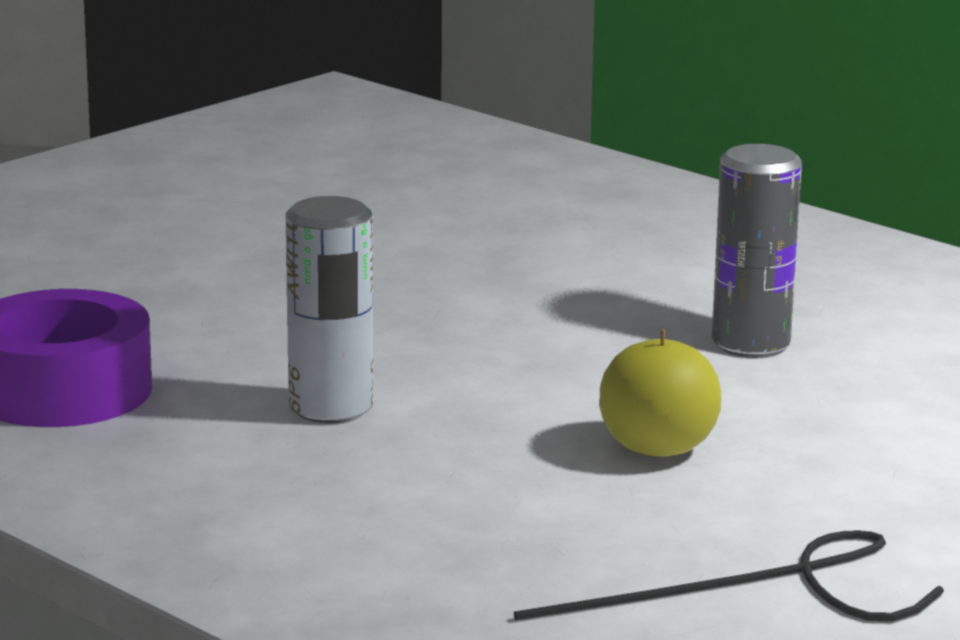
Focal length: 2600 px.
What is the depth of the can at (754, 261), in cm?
172.9
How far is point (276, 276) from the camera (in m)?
1.85
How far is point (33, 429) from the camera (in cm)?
160.1
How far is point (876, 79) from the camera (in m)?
2.91
